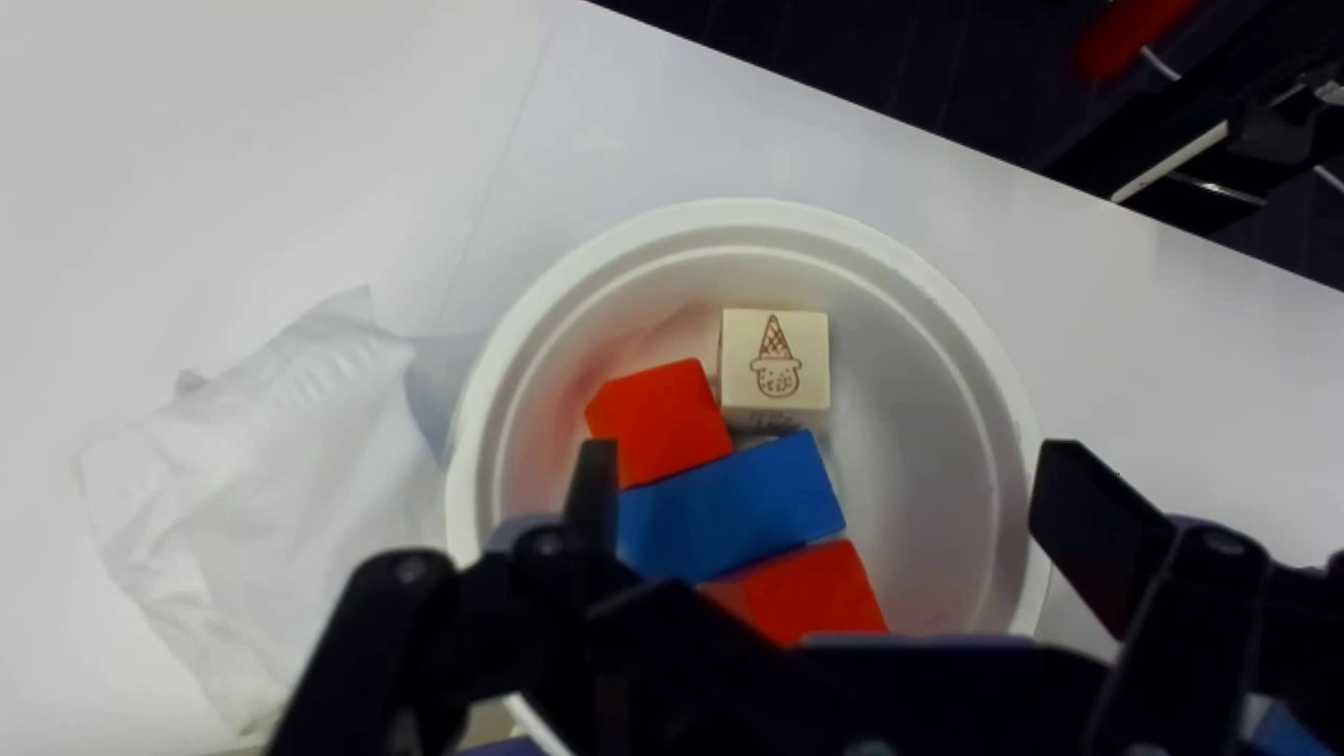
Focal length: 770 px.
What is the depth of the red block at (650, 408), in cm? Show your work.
Real span ≈ 3.1 cm
Opposite edges: (638, 372), (674, 474)
Span in the image = √((674 - 638)² + (474 - 372)²) = 108 px
Distance = focal length × real span / span in the image = 770 × 3.1 / 108 = 22.1 cm
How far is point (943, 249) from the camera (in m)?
0.282
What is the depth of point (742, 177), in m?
0.276
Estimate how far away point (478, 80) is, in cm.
26.9
